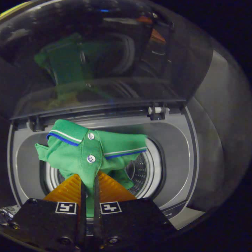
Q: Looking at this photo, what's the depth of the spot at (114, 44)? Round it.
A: 8 cm
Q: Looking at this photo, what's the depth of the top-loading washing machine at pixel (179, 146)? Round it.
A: 20 cm
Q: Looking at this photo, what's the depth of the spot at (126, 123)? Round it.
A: 19 cm
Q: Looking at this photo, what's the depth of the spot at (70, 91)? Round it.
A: 13 cm
